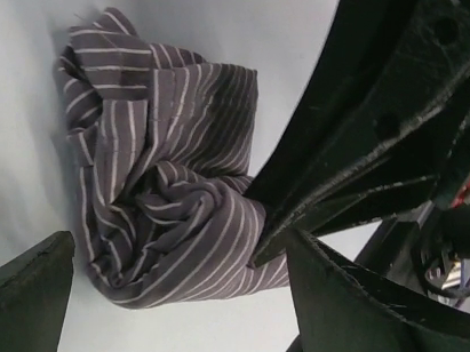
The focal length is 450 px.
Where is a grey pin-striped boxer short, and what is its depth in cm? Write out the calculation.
Location: (158, 185)
Edges: (151, 43), (190, 301)
Size in the image = √((190 - 151)² + (301 - 43)²) = 261 px
Physical size ≈ 10.0 cm
Depth = focal length · physical size / size in the image = 450 · 10.0 / 261 = 17.2 cm
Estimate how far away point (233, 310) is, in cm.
24.5
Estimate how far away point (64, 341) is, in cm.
17.2
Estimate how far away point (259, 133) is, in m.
0.27
